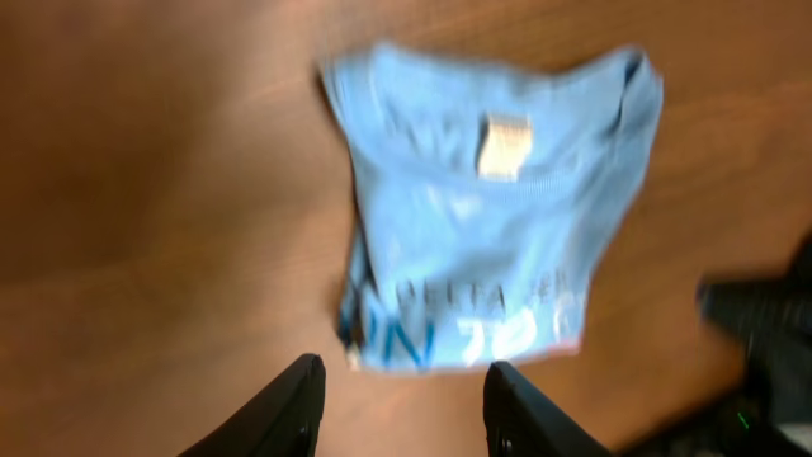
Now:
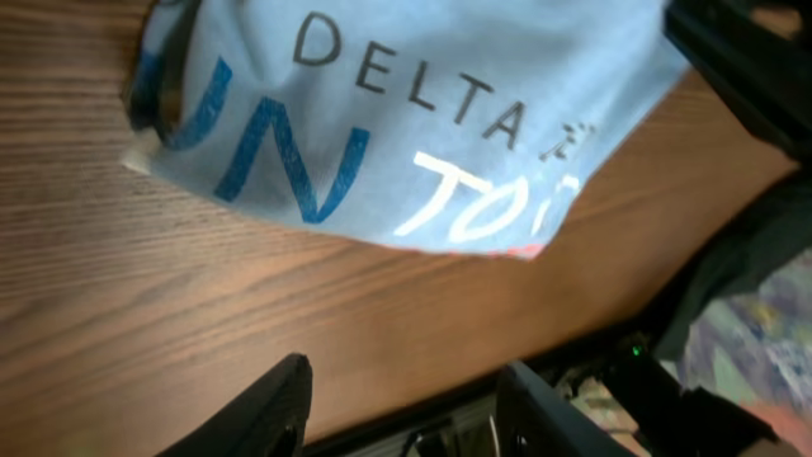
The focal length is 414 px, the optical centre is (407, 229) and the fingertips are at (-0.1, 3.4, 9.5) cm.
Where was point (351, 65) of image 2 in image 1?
[420, 294]
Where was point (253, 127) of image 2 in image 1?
[388, 333]
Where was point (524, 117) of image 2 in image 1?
[503, 289]
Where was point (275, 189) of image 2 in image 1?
[400, 356]
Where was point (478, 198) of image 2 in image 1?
[497, 330]
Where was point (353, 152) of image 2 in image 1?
[429, 330]
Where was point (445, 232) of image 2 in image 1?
[491, 351]
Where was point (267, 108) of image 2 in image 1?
[391, 324]
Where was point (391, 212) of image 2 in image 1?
[456, 350]
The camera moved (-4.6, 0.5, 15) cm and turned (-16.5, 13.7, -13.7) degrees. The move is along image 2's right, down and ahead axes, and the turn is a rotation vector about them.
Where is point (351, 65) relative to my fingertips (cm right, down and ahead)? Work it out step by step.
Match in image 1: (420, 294)
Lens distortion: small
Without the rotation = (420, 294) rotated by (16.5, -13.7, 13.7) degrees = (318, 164)
Disparity in y = 164 − 65 = 99 px
Pixels from centre = 164 − 229 = -65 px
Depth = (focal length × move down − pixels from centre × move ahead) / disparity = (414 × 0.5 − (-65) × 15) / 99 = (207 − (-975)) / 99 = 1182 / 99 = 11.9 cm
Right of the camera = (x − centre x) × depth / focal length = (351 − 407) × 11.9 / 414 = -1.6 cm
Down from the camera = (y − centre y) × depth / focal length = (65 − 229) × 11.9 / 414 = -4.7 cm
From the fingertips = (right, down, depth) − fingertips = (-1.6, -4.7, 11.9) − (-0.1, 3.4, 9.5) = (-1.5, -8.1, 2.4) cm
Between the fingers? no
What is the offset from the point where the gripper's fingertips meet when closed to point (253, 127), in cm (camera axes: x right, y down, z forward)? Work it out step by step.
Match in image 1: (388, 333)
Lens distortion: small
Without the rotation = (388, 333) rotated by (16.5, -13.7, 13.7) degrees = (277, 194)
Disparity in y = 194 − 127 = 67 px
Pixels from centre = 194 − 229 = -35 px
Depth = (focal length × move down − pixels from centre × move ahead) / disparity = (414 × 0.5 − (-35) × 15) / 67 = (207 − (-525)) / 67 = 732 / 67 = 10.9 cm
Right of the camera = (x − centre x) × depth / focal length = (253 − 407) × 10.9 / 414 = -4.1 cm
Down from the camera = (y − centre y) × depth / focal length = (127 − 229) × 10.9 / 414 = -2.7 cm
From the fingertips = (right, down, depth) − fingertips = (-4.1, -2.7, 10.9) − (-0.1, 3.4, 9.5) = (-4.0, -6.1, 1.4) cm
Between the fingers? no
